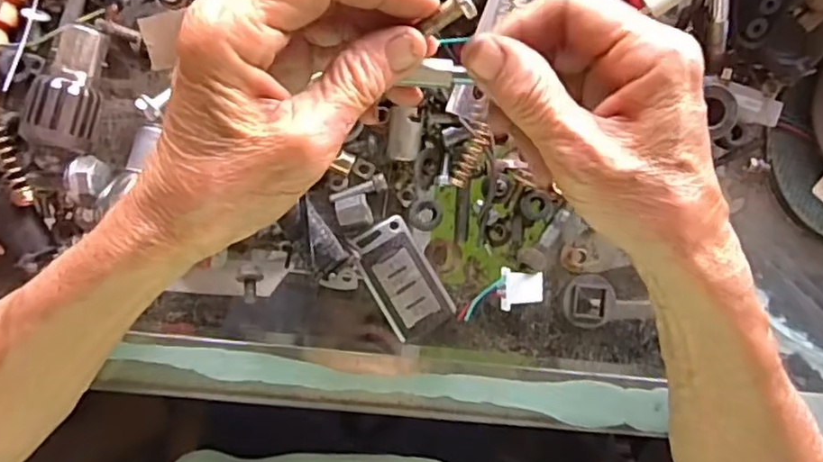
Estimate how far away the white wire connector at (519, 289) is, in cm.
32.1
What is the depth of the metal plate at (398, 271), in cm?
31.6
